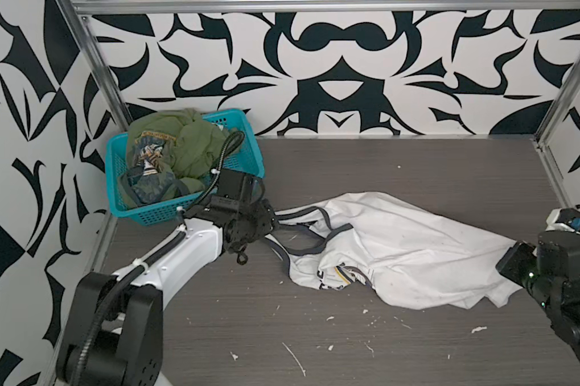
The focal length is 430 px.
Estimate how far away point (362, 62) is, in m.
1.10
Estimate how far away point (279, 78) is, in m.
1.14
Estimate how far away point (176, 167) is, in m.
1.11
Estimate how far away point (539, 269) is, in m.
0.60
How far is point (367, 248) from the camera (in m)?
0.97
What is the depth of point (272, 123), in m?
1.25
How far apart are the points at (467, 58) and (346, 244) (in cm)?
57.7
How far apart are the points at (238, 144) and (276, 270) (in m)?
0.31
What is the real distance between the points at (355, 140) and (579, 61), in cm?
60.4
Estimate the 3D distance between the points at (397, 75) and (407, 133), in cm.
21.2
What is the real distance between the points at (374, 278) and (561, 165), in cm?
70.0
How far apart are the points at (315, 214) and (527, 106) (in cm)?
67.6
